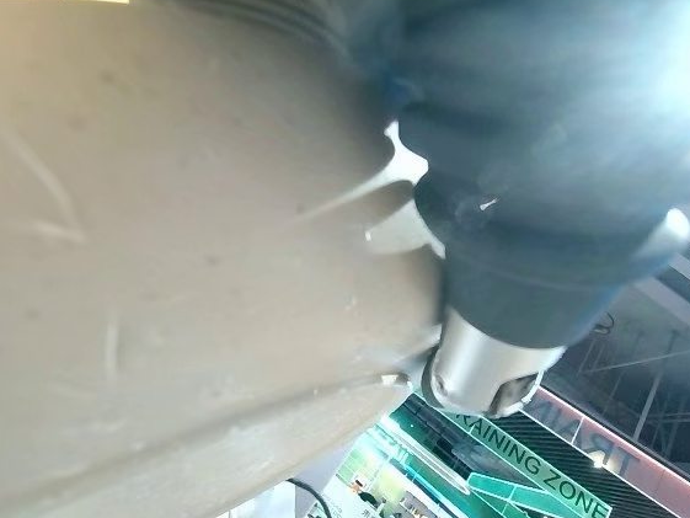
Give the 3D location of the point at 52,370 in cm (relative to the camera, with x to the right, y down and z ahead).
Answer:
(-6.1, 2.3, 7.8)

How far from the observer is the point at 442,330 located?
11.9cm

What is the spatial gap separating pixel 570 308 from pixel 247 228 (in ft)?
0.287

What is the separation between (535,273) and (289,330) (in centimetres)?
6.2

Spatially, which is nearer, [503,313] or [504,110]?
[504,110]

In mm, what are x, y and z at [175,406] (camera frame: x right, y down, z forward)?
(-36, 32, 80)

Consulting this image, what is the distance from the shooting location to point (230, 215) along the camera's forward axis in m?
0.086

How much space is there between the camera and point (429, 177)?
8.7 cm

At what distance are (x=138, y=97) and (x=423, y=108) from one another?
49 millimetres

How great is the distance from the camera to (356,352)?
0.101 metres

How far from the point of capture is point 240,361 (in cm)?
8.4

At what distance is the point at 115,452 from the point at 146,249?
4.1 cm

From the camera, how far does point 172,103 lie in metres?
0.068

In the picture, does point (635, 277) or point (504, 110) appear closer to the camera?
point (504, 110)

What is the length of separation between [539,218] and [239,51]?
6.8cm

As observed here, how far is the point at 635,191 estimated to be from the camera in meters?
0.084

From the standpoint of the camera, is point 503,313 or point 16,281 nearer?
point 16,281

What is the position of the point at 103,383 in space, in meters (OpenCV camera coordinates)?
(-0.054, 0.028, 0.084)

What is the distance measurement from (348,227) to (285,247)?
24mm

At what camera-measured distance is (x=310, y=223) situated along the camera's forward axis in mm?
85

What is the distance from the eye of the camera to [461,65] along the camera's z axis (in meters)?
0.067
